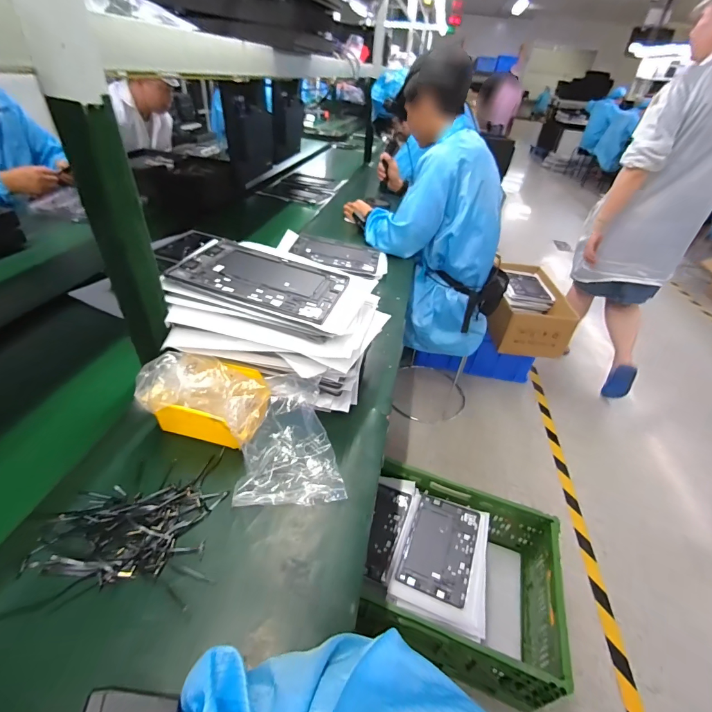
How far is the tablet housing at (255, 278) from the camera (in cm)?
60.5
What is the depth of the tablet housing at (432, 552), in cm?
95.7
